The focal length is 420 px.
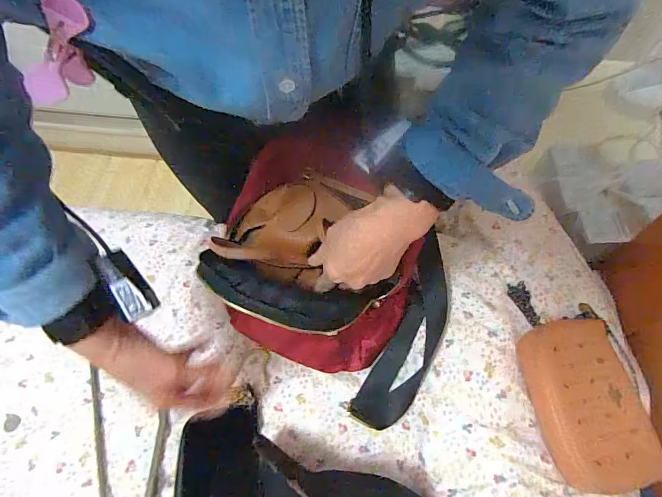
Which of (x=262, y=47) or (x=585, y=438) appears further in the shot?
(x=585, y=438)

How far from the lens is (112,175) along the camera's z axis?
1450mm

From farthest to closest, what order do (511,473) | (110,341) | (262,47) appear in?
(511,473), (110,341), (262,47)

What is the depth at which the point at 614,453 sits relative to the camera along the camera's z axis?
0.492 m

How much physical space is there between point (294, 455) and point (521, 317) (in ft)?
1.218

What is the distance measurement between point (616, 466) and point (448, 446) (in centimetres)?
18.6

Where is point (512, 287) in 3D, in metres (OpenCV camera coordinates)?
(0.277, 0.059, 0.637)

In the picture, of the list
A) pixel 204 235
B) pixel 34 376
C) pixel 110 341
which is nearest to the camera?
pixel 110 341

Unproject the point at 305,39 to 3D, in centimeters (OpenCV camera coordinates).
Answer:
(-1.6, -13.2, 26.4)

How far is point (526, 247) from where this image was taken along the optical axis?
671mm

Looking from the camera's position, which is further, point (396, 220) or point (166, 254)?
point (166, 254)

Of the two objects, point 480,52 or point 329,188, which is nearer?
point 480,52

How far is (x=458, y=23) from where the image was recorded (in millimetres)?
304

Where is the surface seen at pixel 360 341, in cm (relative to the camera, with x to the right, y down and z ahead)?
(4.2, 12.9, 58.7)

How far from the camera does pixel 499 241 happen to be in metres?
0.685

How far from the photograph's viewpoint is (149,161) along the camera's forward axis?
61.37 inches

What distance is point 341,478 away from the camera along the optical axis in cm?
56.0

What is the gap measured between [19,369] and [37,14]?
587 mm

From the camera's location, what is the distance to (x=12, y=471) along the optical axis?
0.572m

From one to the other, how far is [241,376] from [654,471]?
1.743ft

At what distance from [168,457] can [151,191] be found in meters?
1.153

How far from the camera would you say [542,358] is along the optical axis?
551 millimetres

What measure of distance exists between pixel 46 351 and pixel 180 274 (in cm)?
22.0
